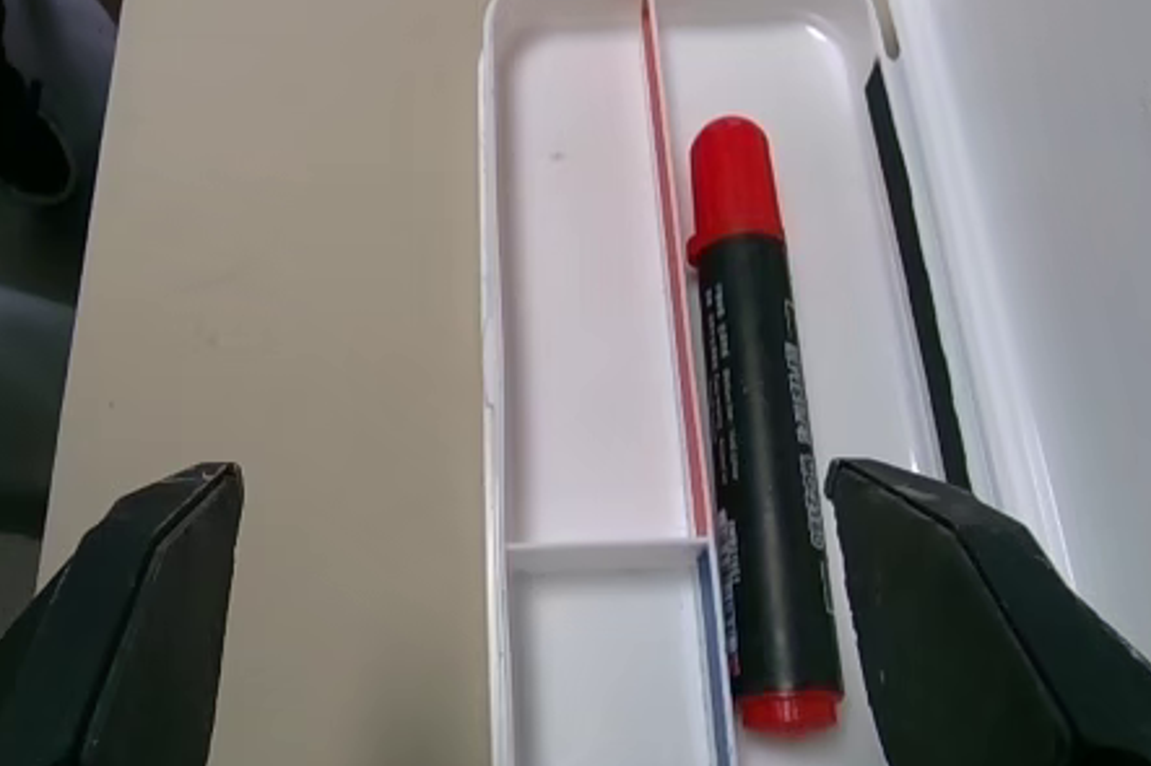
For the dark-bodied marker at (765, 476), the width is 1.7 cm.
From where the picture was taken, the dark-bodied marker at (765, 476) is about 17.5 cm away.
